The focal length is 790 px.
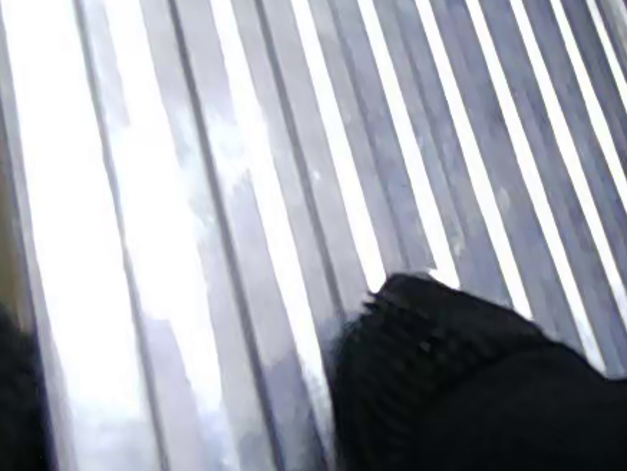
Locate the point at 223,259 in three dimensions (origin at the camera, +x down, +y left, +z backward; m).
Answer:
(0.004, 0.012, -0.111)

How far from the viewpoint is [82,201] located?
0.10 m

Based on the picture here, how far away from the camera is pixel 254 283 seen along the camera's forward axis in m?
0.11

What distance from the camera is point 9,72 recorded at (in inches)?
4.09

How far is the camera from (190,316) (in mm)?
103

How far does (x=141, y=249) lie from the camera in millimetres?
103

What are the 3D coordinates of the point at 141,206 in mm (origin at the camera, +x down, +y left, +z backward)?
(-3, 21, -106)

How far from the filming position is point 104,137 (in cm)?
10.7

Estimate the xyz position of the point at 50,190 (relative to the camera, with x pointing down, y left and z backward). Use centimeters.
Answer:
(-0.5, 3.0, -9.9)

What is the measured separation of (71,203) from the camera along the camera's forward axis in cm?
10.0

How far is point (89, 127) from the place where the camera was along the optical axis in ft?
0.35

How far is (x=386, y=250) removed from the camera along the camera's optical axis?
130 mm
